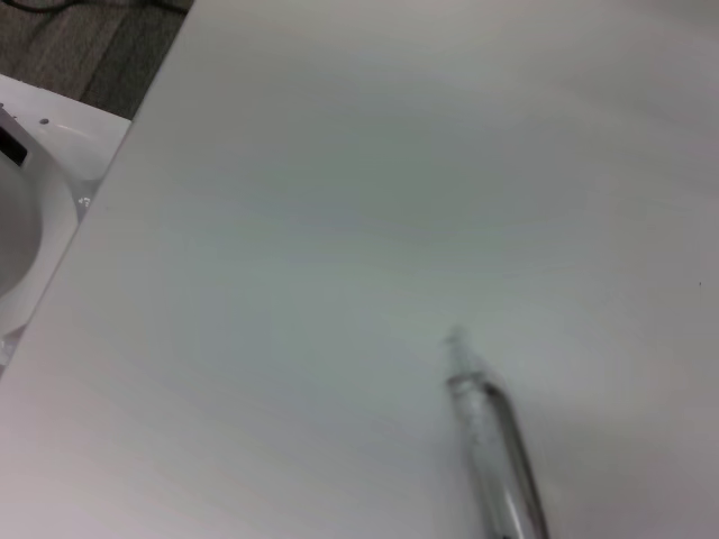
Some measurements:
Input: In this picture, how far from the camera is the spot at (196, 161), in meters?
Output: 0.24 meters
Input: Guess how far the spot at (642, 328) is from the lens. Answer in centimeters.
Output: 23 centimeters
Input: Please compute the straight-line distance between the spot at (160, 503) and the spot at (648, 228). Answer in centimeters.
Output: 18 centimeters
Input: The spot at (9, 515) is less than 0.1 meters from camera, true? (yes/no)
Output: No
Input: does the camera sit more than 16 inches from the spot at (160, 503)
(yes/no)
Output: No
